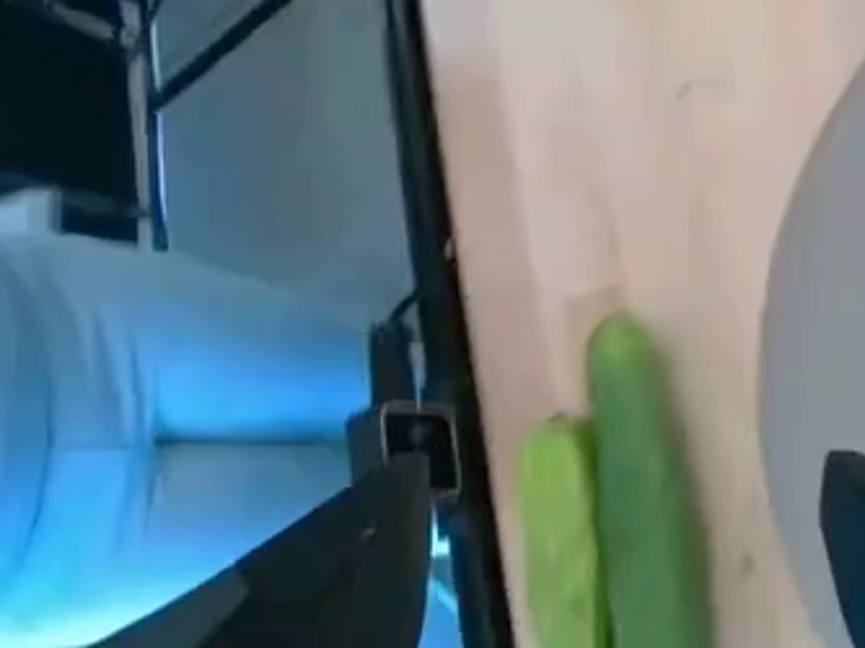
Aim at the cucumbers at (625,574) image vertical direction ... Down
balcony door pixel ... Not in this picture
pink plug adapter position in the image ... Not in the image
